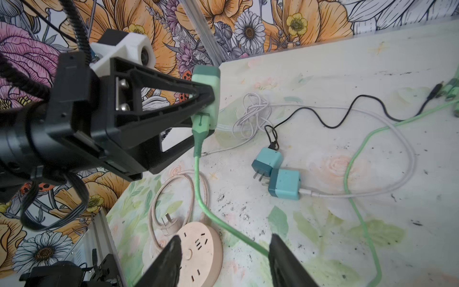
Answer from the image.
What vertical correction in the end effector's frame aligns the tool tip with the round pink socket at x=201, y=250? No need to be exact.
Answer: down 165 mm
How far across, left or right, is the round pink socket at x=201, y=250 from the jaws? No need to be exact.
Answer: left 37 mm
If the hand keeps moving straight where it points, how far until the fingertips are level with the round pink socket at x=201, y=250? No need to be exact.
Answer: 105 mm
